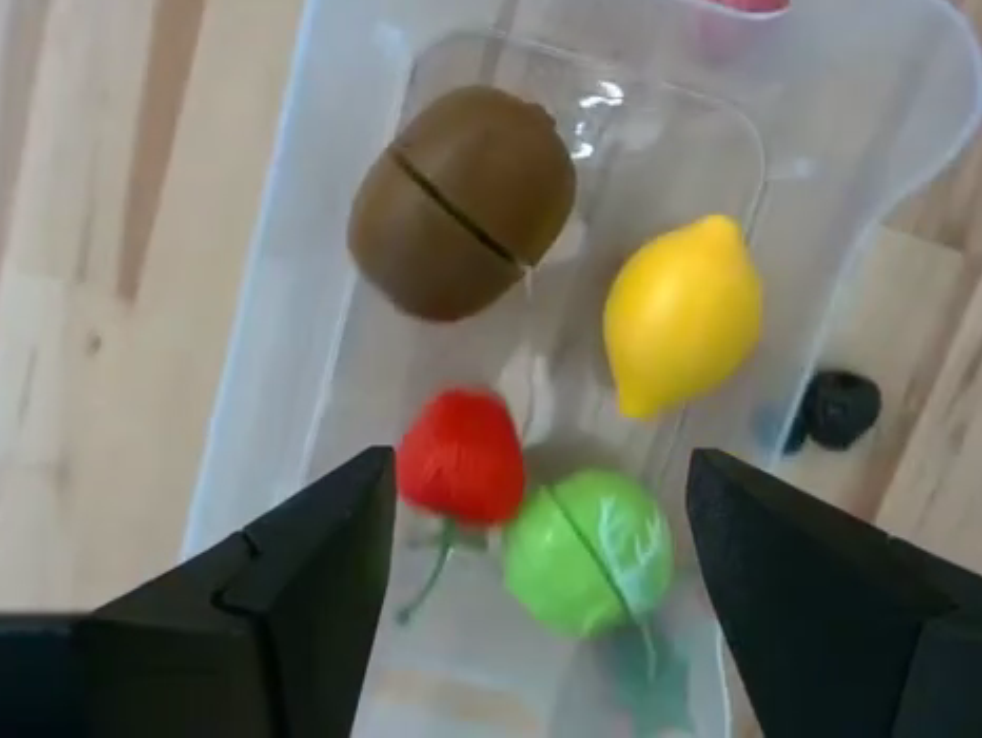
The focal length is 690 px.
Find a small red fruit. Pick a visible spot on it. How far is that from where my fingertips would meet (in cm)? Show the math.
Where the fingertips would meet: pixel (557, 486), depth: about 11.0 cm
Small red fruit: pixel (460, 454), depth: about 19.5 cm
Forward = object depth - fingertip depth = 19.5 - 11.0 = 8.5 cm
Right of the fingertips: about -2.0 cm
Down from the fingertips: about 0.6 cm
Total distance = sqrt(forward^2 + right^2 + down^2) = sqrt(8.5^2 + (-2.0)^2 + 0.6^2) = 8.8 cm
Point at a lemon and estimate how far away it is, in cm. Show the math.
Position in the image: (679, 313)
Opposite edges: (602, 340), (759, 291)
Size in the image = sqrt((759 - 602)^2 + (340 - 291)^2) = 164 px
Real size: about 4.5 cm
Distance = focal length * real size / size in the image = 690 * 4.5 / 164 = 18.9 cm
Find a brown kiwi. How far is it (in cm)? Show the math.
Position in the image: (456, 201)
Opposite edges: (396, 306), (528, 102)
Size in the image = sqrt((528 - 396)^2 + (306 - 102)^2) = 243 px
Real size: about 6.3 cm
Distance = focal length * real size / size in the image = 690 * 6.3 / 243 = 17.9 cm
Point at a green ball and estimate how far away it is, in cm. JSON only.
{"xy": [588, 549], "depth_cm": 19.3}
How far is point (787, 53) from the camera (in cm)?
21.2
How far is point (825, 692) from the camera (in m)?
0.07
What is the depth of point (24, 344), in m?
0.22
